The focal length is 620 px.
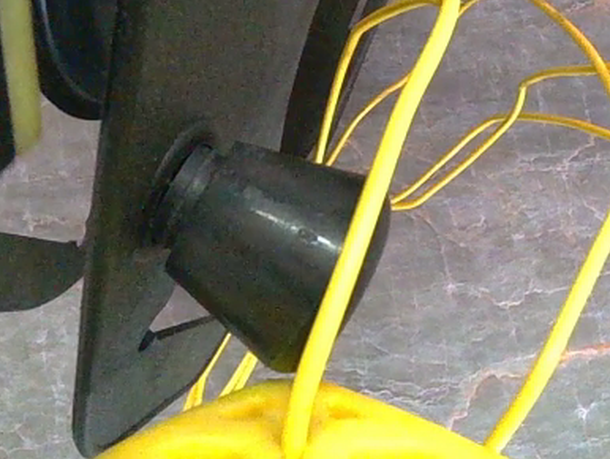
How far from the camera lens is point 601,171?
291 millimetres

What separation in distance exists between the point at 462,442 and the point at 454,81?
250mm

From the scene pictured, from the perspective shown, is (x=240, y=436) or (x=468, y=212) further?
(x=468, y=212)

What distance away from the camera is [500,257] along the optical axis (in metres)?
0.29

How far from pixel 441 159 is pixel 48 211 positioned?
19.4 centimetres

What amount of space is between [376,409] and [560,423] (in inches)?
9.25

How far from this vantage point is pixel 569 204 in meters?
0.29

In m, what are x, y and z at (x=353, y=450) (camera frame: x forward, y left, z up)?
(0.073, -0.006, -0.025)

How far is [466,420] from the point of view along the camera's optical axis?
285 mm

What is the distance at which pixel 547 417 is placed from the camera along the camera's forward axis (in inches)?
11.17

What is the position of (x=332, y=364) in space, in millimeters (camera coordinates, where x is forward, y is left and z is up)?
(290, -13, -62)

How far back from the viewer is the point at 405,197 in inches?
11.63

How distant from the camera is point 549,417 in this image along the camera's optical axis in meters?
0.28

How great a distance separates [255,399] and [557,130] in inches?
10.02

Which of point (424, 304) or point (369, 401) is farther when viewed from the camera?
point (424, 304)

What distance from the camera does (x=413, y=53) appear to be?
300mm
